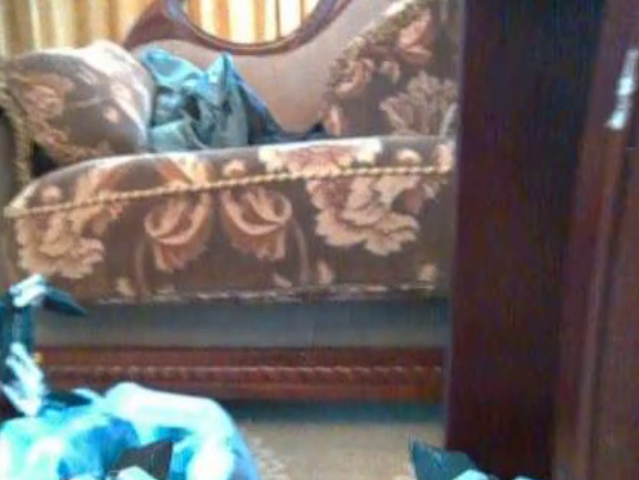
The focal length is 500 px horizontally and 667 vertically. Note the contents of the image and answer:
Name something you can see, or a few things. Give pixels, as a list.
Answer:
- bag (120,442)

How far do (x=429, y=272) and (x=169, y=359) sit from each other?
1.822 ft

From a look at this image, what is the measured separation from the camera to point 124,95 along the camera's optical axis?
1.245m

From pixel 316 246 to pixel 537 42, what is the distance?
0.437m

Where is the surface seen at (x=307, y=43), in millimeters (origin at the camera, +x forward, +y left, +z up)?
(1837, 51, 523)

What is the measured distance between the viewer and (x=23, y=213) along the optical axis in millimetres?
958

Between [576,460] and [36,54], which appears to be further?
[36,54]

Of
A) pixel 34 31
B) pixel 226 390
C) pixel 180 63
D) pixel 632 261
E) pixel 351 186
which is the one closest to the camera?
pixel 632 261

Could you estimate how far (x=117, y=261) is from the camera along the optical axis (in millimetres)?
946

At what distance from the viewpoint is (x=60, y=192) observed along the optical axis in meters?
0.968

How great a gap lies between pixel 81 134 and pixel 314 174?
0.544 metres

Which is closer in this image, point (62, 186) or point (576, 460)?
point (576, 460)

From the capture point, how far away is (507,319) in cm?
66.1

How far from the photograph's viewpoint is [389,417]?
3.712 feet

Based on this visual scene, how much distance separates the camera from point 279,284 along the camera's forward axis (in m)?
0.933

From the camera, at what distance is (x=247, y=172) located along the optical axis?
0.954m

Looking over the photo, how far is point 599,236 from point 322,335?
78.3 centimetres

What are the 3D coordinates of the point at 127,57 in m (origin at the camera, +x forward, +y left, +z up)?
(1.557, 0.609, 0.433)
